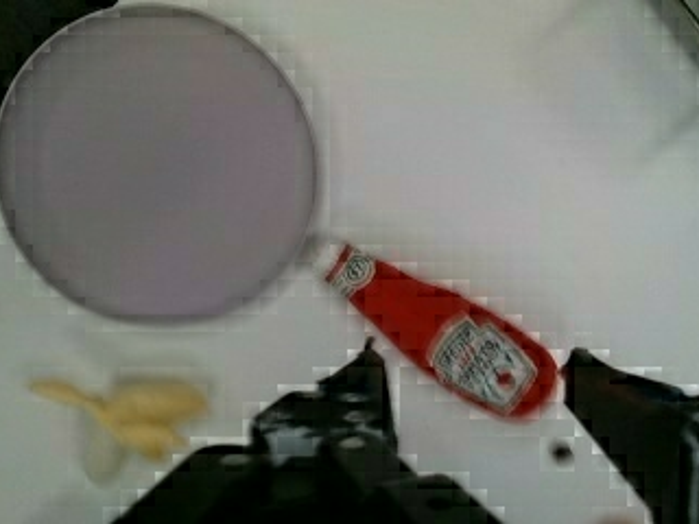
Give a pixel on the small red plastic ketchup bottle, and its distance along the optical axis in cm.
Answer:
x=437, y=339, 50.8 centimeters
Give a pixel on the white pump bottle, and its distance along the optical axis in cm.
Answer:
no white pump bottle in this image
